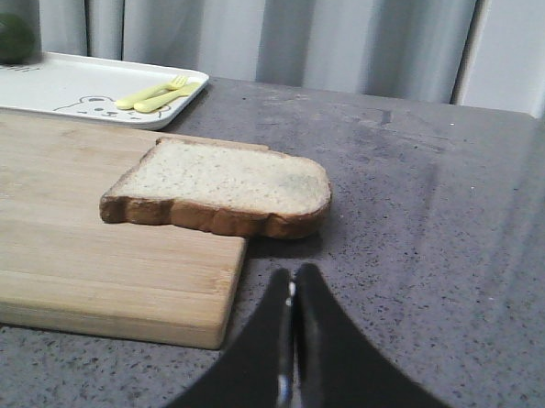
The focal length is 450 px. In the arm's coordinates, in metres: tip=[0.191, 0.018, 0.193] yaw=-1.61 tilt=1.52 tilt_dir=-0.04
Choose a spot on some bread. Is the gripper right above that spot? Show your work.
Bread: at (225, 189)
Where the gripper would land: below the picture
Error right in the picture ≈ -0.044 m
Error up in the picture ≈ 0.174 m
Picture right, in the arm's axes = (cos(yaw), sin(yaw)) = (cos(-1.61), sin(-1.61)) = (-0.039, -0.999)
Picture up, in the arm's axes = (-sin(yaw), cos(yaw)) = (0.999, -0.039)
Move = error right × picture right + error up × picture up = -0.044 × (-0.039, -0.999) + 0.174 × (0.999, -0.039) = (0.176, 0.037) m
Goal = tip + move = (0.191, 0.018) + (0.176, 0.037) = (0.367, 0.055) m
Length of the move = √(0.176² + 0.037²) = 0.180 m
Lined up (within 0.02 m)? 0.180 ≥ 0.02, so no
